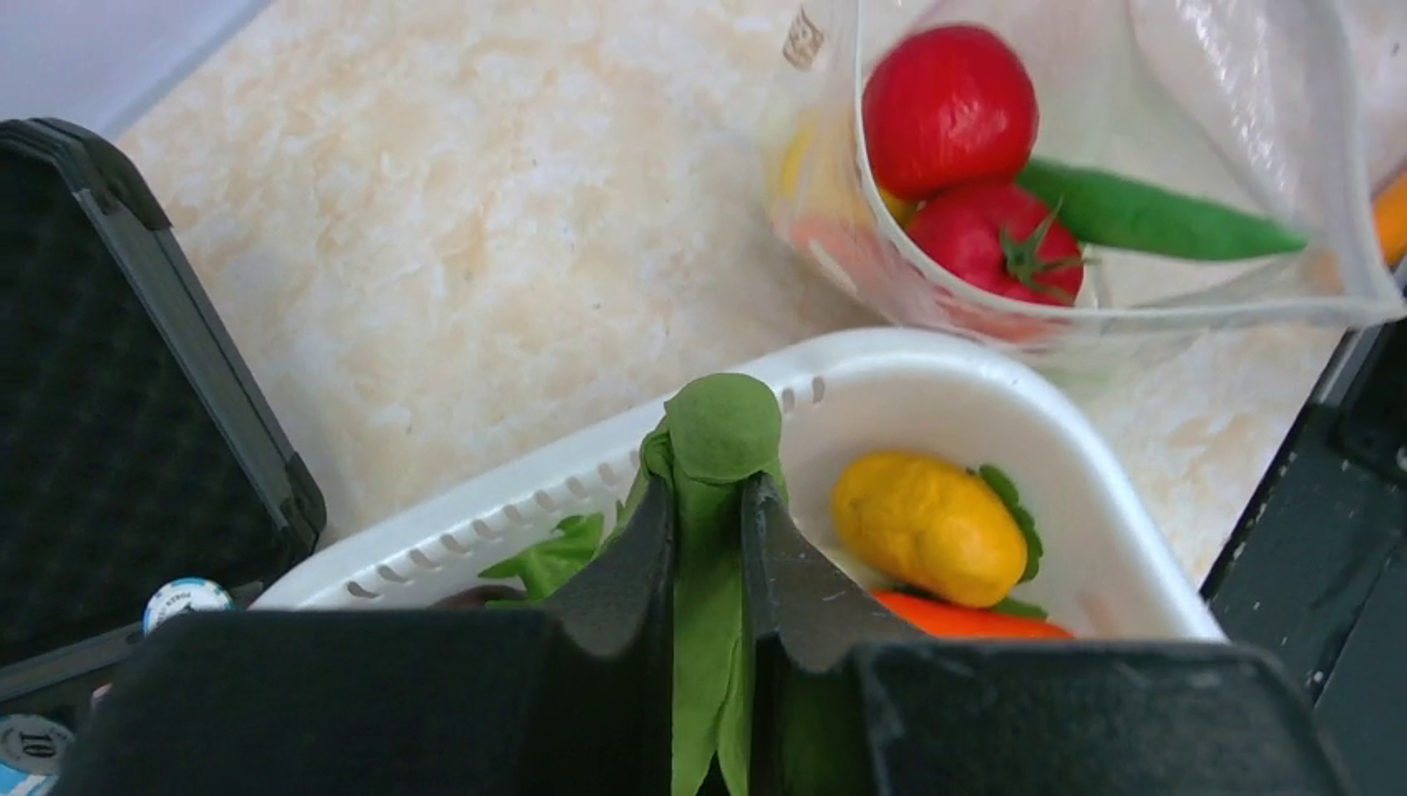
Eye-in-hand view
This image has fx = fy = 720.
* **distance between the white basket near <881, 388> and the long green pod near <1120, 214> (centimeters):** 12.4
* **the long green pod near <1120, 214> overall length (centimeters):** 9.7
* **the long green pod near <1120, 214> width across (centimeters):** 2.4
